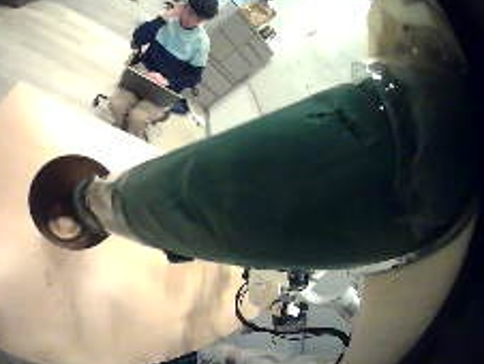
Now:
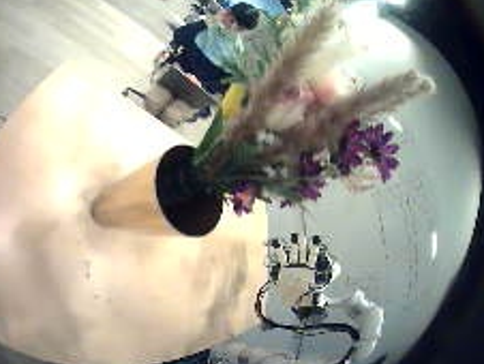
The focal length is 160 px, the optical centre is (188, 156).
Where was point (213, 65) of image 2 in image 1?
[177, 60]
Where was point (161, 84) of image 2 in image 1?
[123, 87]
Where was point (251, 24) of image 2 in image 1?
[210, 13]
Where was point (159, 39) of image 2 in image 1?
[128, 41]
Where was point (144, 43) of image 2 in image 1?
[113, 48]
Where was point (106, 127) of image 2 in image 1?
[54, 142]
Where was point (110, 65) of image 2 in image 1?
[80, 74]
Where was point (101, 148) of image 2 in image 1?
hidden
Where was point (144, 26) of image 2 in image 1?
[114, 30]
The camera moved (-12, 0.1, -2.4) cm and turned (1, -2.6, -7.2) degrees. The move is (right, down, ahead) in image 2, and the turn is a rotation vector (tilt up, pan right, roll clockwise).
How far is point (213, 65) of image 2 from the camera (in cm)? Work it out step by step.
Match in image 1: (177, 60)
Lens distortion: too large to triangulate
Depth by eye ≈ 106.0 cm
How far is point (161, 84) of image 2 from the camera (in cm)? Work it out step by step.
Match in image 1: (123, 87)
Lens distortion: too large to triangulate
Depth by eye ≈ 86.7 cm
